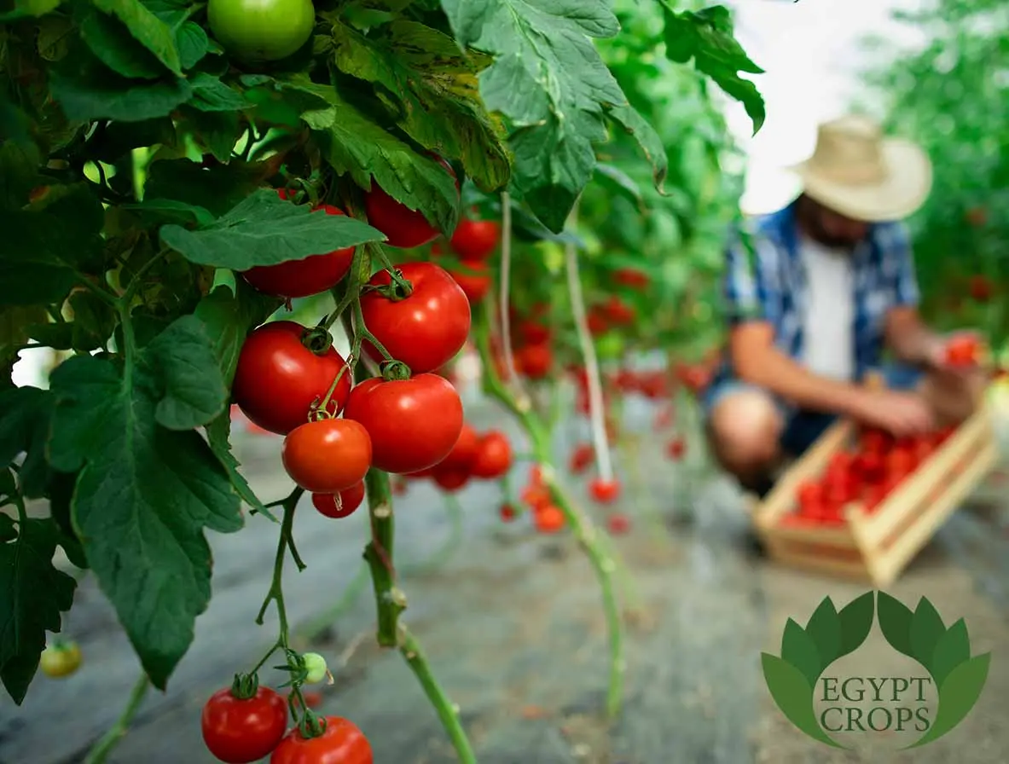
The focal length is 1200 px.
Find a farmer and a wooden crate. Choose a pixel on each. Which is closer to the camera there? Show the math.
Farmer: pixel (830, 313), depth ≈ 294.1 cm
Wooden crate: pixel (891, 516), depth ≈ 241.4 cm
Depths: 241.4 < 294.1
Answer: wooden crate
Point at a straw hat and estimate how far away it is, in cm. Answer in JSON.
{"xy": [865, 171], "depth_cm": 279.5}
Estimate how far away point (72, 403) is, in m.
1.191
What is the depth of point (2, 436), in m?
1.195
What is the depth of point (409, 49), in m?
1.268
